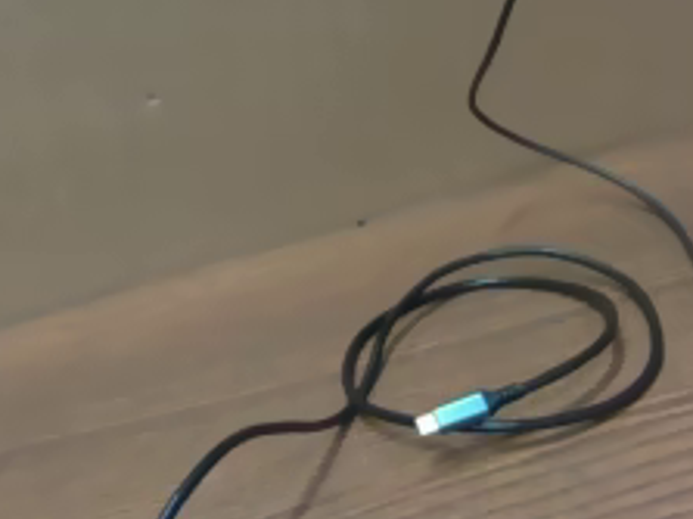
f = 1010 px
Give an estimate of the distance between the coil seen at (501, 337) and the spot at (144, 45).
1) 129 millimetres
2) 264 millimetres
2
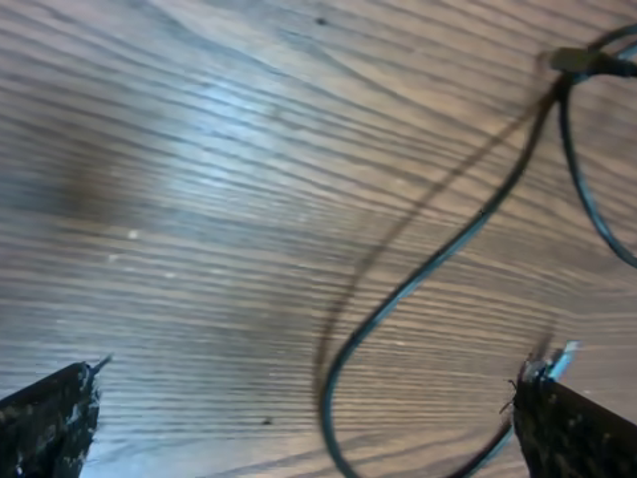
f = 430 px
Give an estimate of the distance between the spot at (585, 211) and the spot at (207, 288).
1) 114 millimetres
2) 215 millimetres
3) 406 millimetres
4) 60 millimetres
2
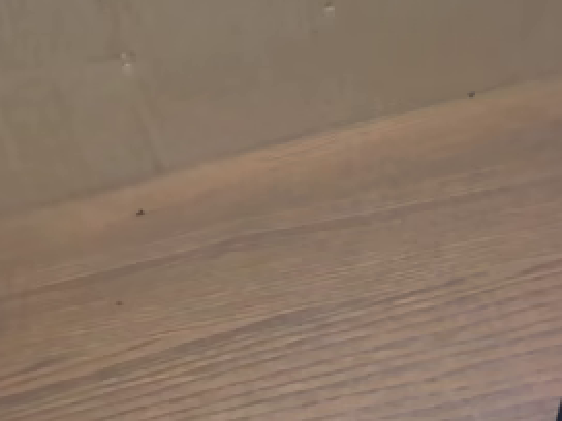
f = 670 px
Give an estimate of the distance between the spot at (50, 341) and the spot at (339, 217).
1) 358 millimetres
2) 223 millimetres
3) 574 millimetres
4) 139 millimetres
2
